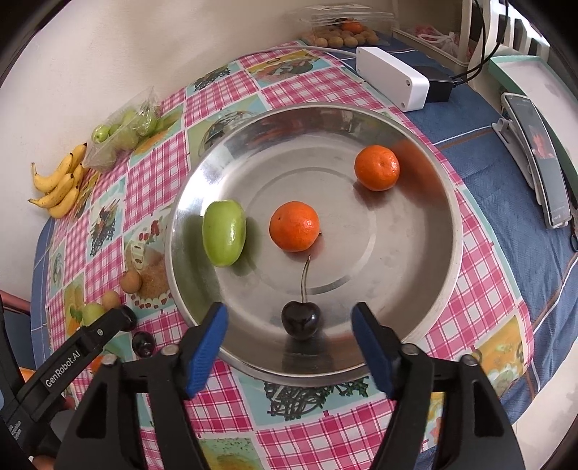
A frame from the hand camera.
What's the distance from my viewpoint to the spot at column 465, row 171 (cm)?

Approximately 15.8cm.

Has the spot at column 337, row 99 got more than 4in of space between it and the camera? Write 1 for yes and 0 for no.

1

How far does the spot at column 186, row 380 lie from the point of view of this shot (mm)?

The depth is 60mm.

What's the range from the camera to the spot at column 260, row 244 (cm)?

I'd estimate 18.5cm.

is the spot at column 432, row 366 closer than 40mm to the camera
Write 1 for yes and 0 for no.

0

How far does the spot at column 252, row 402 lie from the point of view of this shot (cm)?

Close to 14.4cm.

